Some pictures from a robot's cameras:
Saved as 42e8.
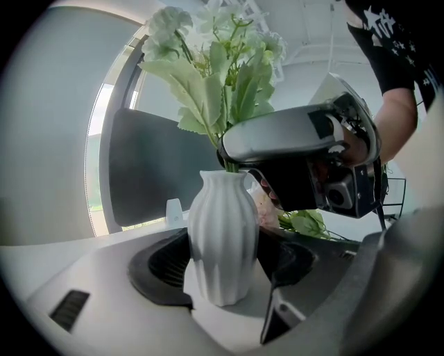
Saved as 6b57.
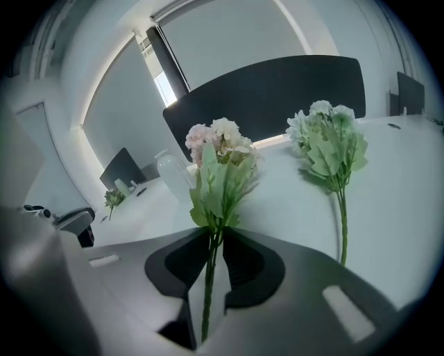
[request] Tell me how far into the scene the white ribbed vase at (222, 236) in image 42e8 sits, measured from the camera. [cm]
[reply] 6.2 centimeters.
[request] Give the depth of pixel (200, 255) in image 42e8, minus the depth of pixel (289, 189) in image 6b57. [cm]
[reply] -8.8 centimeters.
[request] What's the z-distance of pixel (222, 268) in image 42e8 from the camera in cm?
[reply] 6.3 centimeters.
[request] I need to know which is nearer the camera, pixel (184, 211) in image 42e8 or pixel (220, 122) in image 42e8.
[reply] Pixel (220, 122) in image 42e8.
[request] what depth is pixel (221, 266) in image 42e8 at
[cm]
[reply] 6.3 centimeters.
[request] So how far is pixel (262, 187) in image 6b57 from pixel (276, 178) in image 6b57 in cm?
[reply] 3.5 centimeters.
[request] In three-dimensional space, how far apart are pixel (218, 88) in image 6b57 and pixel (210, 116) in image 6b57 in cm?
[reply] 9.1 centimeters.
